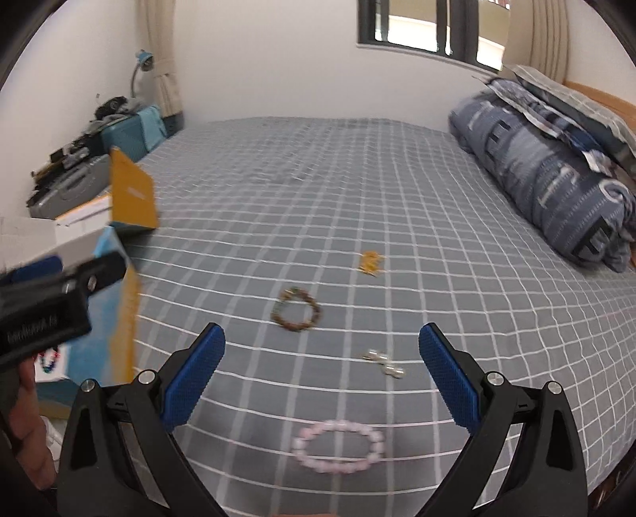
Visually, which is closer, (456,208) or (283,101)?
(456,208)

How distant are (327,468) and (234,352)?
6.38 inches

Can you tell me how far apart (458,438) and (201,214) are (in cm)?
59.1

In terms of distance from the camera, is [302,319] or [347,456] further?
[302,319]

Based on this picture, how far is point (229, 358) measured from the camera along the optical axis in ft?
0.807

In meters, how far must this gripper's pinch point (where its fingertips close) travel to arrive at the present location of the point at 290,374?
0.141

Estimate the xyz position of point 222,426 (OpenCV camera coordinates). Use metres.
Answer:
(-0.102, 0.166, 0.185)

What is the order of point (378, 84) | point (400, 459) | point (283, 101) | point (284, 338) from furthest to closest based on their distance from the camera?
point (283, 101)
point (378, 84)
point (284, 338)
point (400, 459)

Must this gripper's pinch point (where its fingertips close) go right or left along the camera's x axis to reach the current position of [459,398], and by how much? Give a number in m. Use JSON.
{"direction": "right", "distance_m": 0.047}

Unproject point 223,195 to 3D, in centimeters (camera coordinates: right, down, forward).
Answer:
(-25.5, -16.1, 56.4)

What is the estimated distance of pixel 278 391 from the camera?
0.221m

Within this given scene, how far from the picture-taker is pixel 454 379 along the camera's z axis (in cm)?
7.4

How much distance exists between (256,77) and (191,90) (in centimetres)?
39.8

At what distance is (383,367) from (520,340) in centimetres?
21.0

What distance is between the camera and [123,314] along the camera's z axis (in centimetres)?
23.5

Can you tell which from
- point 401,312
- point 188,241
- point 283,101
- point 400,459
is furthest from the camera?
point 283,101

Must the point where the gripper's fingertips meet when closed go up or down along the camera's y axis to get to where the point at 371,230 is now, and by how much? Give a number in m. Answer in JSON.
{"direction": "up", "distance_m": 0.089}

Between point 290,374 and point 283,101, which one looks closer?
point 290,374

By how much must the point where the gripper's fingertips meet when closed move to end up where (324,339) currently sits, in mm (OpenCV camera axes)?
(-1, 55, 141)

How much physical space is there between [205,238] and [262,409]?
1.081ft

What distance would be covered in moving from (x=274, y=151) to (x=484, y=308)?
0.809m

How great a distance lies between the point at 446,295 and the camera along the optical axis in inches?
12.56

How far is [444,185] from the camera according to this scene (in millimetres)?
638

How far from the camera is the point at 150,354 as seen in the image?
235mm

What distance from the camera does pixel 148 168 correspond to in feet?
2.498

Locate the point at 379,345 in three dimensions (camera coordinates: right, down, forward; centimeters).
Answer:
(6.3, 9.9, 26.3)

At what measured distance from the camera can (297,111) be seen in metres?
1.028
